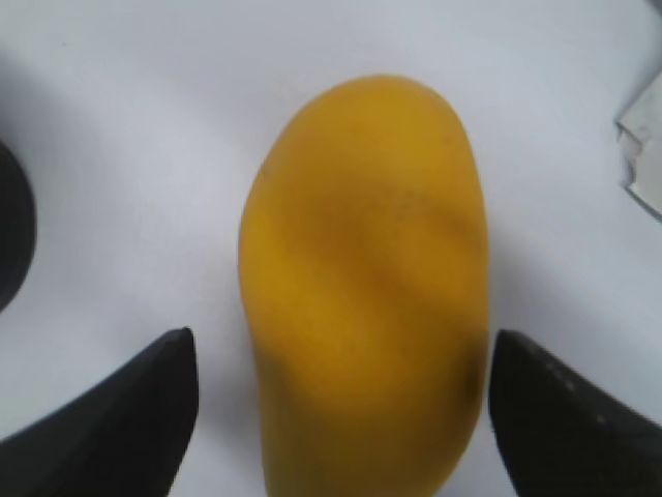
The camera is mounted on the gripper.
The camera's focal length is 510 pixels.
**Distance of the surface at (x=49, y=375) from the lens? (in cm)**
about 16.2 cm

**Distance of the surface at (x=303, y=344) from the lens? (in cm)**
about 11.4 cm

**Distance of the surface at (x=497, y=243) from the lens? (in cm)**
about 16.3 cm

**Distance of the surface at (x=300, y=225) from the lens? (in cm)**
about 11.8 cm

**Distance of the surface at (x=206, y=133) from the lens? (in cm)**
about 16.5 cm

